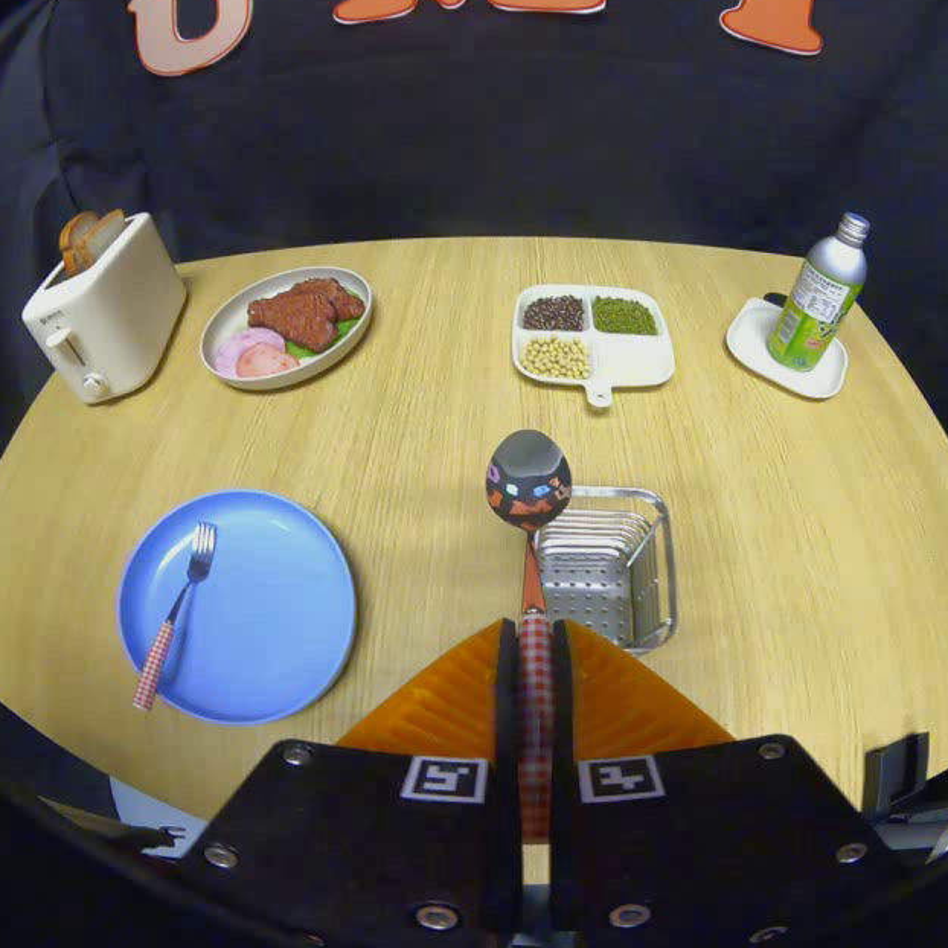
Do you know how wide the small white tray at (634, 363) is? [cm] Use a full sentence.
For the small white tray at (634, 363), the width is 14.8cm.
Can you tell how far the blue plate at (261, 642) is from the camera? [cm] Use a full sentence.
From the viewpoint of this photo, the blue plate at (261, 642) is 26.8cm away.
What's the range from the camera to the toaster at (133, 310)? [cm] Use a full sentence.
The depth of the toaster at (133, 310) is 38.9cm.
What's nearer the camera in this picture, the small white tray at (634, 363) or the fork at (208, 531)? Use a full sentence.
Comparing the small white tray at (634, 363) and the fork at (208, 531), the smaller distance from the camera belongs to the fork.
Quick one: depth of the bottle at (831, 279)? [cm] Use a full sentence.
Measured from the camera, the bottle at (831, 279) is 34.2cm away.
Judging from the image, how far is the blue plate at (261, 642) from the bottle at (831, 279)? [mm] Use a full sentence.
A straight line from the blue plate at (261, 642) to the bottle at (831, 279) would be 529mm long.
